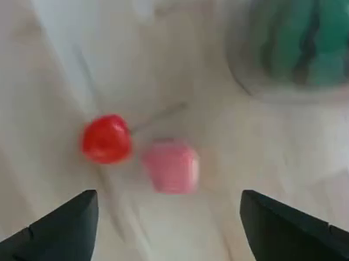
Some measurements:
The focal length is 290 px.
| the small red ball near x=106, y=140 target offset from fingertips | left by 1.3 inches, up by 0.6 inches, forward by 1.3 inches |
